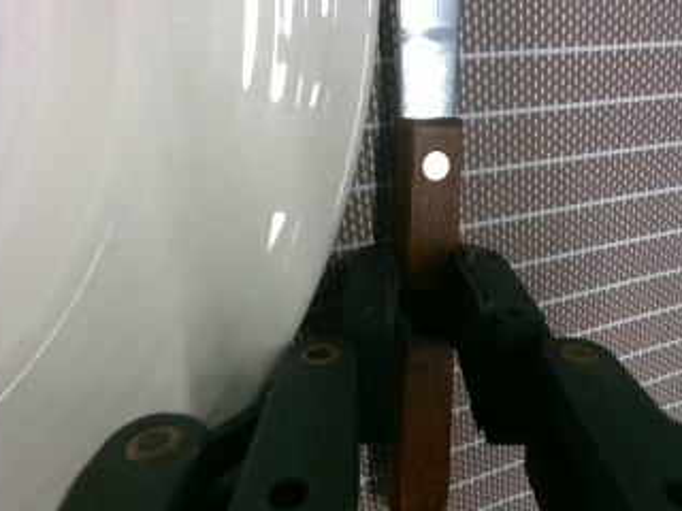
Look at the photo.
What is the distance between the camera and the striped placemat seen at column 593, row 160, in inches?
4.5 in.
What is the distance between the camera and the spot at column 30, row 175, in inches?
2.6 in.
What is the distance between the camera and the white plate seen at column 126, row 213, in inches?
2.5 in.
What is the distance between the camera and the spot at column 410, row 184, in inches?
3.2 in.
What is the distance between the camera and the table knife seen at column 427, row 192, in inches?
3.2 in.
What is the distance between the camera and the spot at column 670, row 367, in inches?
5.6 in.
